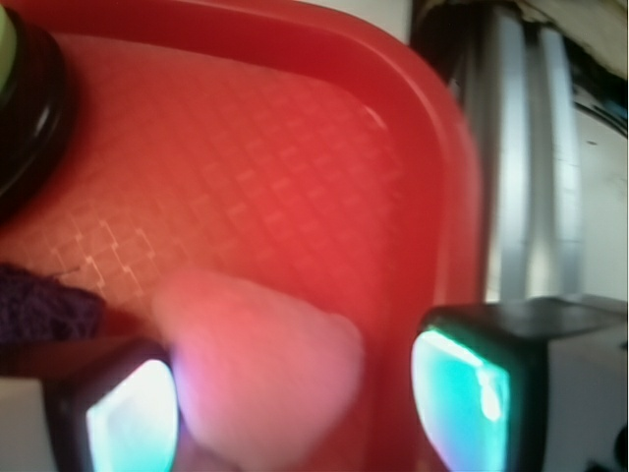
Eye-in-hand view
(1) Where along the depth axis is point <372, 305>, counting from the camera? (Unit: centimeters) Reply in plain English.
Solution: From where the picture was taken, point <372, 305> is about 9.9 centimeters away.
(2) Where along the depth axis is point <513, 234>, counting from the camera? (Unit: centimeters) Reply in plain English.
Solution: From where the picture was taken, point <513, 234> is about 9.3 centimeters away.
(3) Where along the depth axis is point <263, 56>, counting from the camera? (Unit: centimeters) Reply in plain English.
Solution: From where the picture was taken, point <263, 56> is about 11.4 centimeters away.
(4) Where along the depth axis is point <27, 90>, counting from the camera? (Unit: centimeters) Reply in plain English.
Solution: From where the picture was taken, point <27, 90> is about 8.5 centimeters away.
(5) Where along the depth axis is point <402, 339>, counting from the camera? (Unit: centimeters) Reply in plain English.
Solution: From where the picture was taken, point <402, 339> is about 9.2 centimeters away.
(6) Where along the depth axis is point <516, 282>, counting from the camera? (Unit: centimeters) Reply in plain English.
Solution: From where the picture was taken, point <516, 282> is about 9.1 centimeters away.
